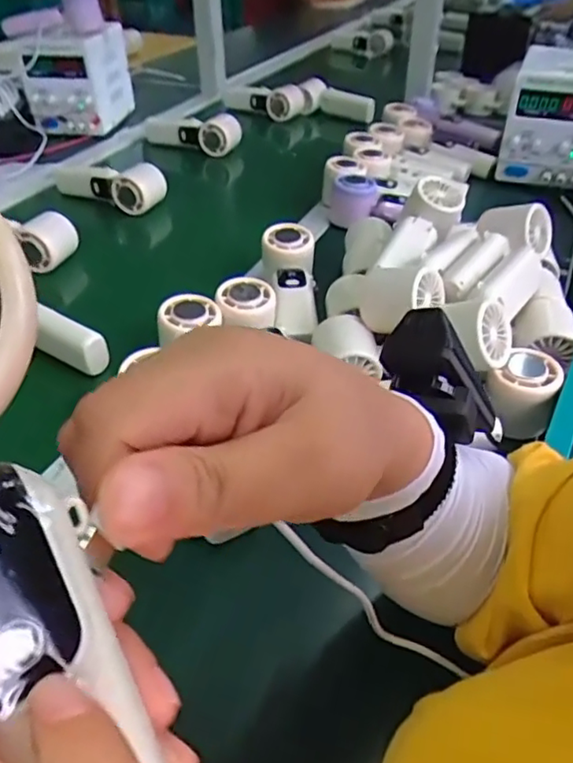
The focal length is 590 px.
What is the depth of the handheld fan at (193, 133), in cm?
105.9
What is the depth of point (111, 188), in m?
0.831
